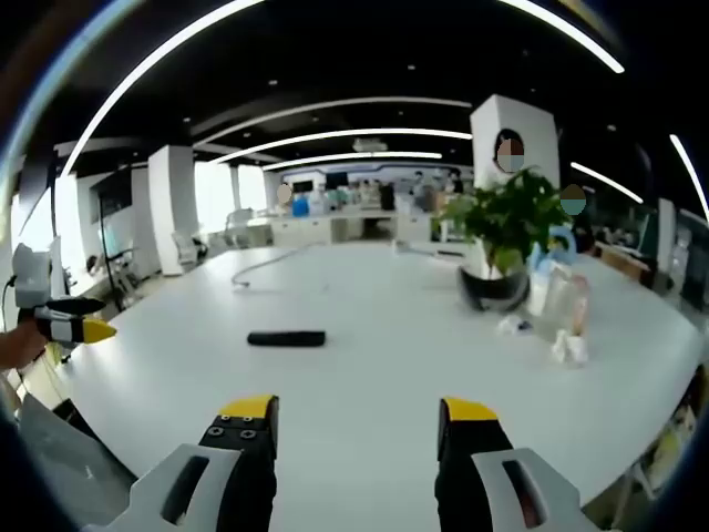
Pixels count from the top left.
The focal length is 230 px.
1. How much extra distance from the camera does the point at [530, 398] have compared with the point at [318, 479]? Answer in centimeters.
5.4
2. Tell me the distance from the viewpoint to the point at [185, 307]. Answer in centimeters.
54.3
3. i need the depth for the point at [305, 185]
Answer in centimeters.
442.6
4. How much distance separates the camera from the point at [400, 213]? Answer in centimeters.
256.7
